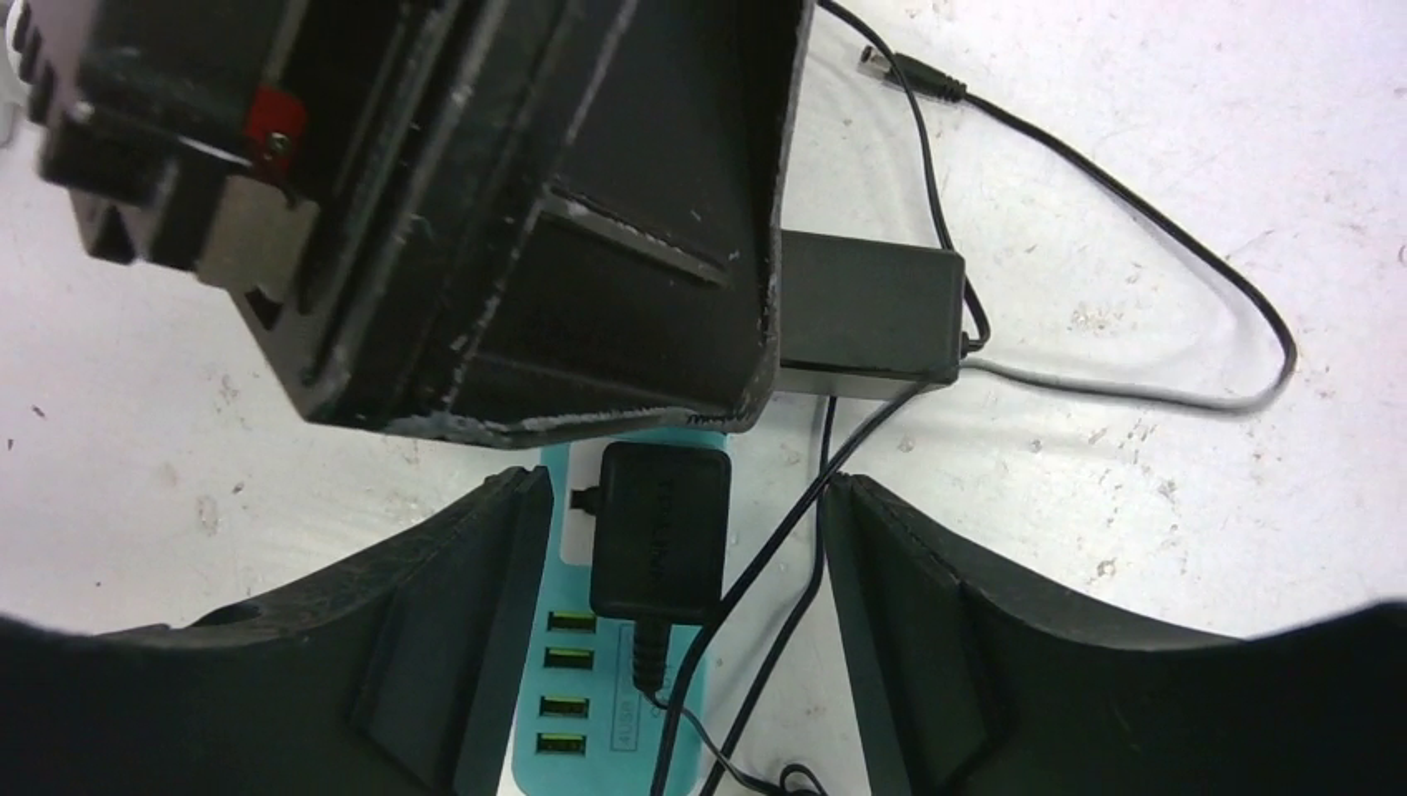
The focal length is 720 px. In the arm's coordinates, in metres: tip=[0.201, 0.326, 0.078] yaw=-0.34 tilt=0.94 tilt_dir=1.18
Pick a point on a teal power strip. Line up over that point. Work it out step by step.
Teal power strip: pixel (588, 722)
Spot straight below the gripper: (683, 485)
Error right in the picture: about -0.021 m
Error up in the picture: about -0.064 m
Picture right, in the arm's axes = (cos(yaw), sin(yaw)) = (cos(-0.34), sin(-0.34)) = (0.943, -0.333)
Picture up, in the arm's axes = (-sin(yaw), cos(yaw)) = (0.333, 0.943)
Move = error right * picture right + error up * picture up = -0.021 * (0.943, -0.333) + (-0.064) * (0.333, 0.943) = (-0.041, -0.053) m
Target = tip + move = (0.201, 0.326) + (-0.041, -0.053) = (0.160, 0.273) m
Distance to move = sqrt((-0.041)^2 + (-0.053)^2) = 0.067 m
Lined up before the move (within 0.02 m)? 0.067 >= 0.02, so no
